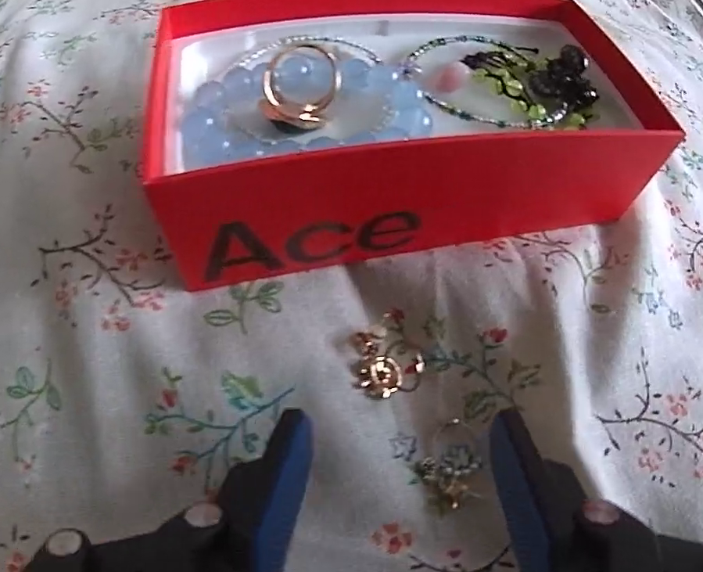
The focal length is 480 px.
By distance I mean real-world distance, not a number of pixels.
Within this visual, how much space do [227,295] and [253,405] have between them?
39 mm

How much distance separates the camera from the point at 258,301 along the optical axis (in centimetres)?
15.7

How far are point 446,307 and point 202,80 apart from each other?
11.7 centimetres

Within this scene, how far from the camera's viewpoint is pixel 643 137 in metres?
0.13

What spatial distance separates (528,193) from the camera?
153 mm

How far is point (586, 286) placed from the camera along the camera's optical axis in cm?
17.0

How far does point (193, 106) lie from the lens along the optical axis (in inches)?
5.65

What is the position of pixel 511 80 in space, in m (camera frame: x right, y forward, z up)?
(0.055, 0.152, 0.073)

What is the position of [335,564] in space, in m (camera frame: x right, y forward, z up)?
(-0.006, 0.118, -0.077)

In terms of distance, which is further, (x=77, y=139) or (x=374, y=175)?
(x=77, y=139)

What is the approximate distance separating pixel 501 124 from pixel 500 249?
0.154 feet

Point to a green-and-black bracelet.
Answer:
(528, 84)

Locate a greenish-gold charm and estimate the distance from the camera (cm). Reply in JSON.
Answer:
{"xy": [450, 476], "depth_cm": 13.5}

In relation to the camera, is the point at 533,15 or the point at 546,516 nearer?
the point at 546,516

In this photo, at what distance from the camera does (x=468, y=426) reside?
0.14 meters

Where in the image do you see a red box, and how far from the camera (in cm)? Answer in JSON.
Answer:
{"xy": [339, 214], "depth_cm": 14.0}

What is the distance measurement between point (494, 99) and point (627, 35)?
9.67 inches

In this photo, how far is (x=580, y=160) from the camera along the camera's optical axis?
14.1 cm

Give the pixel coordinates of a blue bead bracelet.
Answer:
(231, 123)

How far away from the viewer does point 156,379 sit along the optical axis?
13.7cm

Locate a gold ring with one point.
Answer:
(297,84)

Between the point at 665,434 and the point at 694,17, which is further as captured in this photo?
the point at 694,17

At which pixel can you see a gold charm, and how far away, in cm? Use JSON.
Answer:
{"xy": [384, 362], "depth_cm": 15.2}
